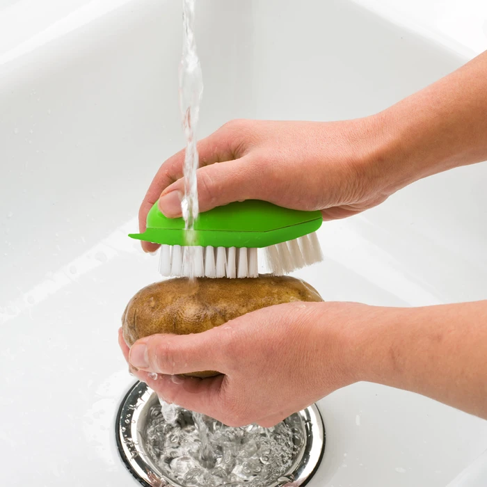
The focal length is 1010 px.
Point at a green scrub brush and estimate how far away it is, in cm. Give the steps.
Location: (235, 240)
Endpoints: (129, 236), (316, 237)
Apparent size = √((316 - 129)² + (237 - 236)²) = 187 px
True size ≈ 9.7 cm
Depth = focal length · true size / apparent size = 1010 · 9.7 / 187 = 52.4 cm
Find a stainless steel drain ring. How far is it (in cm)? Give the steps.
Location: (153, 474)
Endpoints: (115, 432), (322, 453)
Apparent size = √((322 - 115)² + (453 - 432)²) = 208 px
True size ≈ 11.9 cm
Depth = focal length · true size / apparent size = 1010 · 11.9 / 208 = 57.8 cm
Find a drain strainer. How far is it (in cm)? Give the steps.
Location: (220, 451)
Endpoints: (116, 436), (321, 457)
Apparent size = √((321 - 116)² + (457 - 436)²) = 206 px
True size ≈ 11.8 cm
Depth = focal length · true size / apparent size = 1010 · 11.8 / 206 = 57.9 cm
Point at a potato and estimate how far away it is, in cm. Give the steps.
Location: (205, 305)
Endpoints: (122, 320), (315, 289)
Apparent size = √((315 - 122)² + (320 - 289)²) = 195 px
True size ≈ 10.1 cm
Depth = focal length · true size / apparent size = 1010 · 10.1 / 195 = 52.3 cm
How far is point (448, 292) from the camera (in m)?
0.655
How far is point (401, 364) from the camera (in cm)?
43.4
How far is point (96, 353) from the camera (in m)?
0.620
